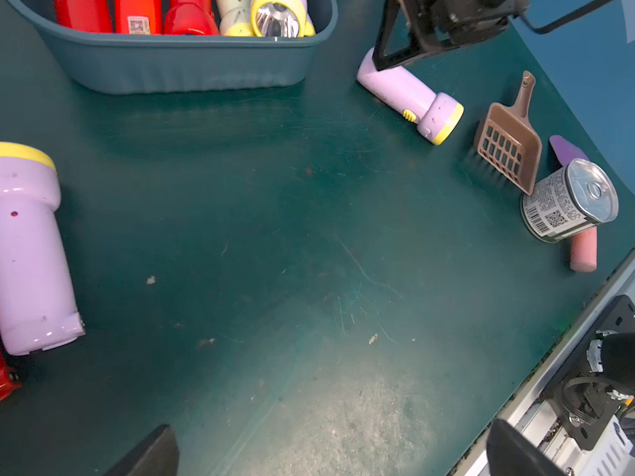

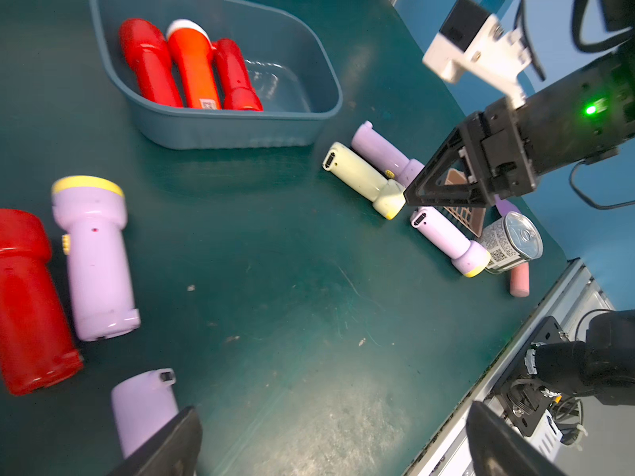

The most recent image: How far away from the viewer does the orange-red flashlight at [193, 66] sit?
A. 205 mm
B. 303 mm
B
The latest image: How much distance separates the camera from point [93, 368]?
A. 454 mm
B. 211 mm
B
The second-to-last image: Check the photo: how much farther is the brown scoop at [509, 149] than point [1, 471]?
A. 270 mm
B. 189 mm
B
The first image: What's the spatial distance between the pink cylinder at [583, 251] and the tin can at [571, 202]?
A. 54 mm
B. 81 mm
B
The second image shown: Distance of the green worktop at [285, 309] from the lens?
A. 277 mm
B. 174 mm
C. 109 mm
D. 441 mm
A
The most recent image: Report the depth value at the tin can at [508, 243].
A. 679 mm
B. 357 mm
B
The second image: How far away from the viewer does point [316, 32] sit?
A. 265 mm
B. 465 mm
B
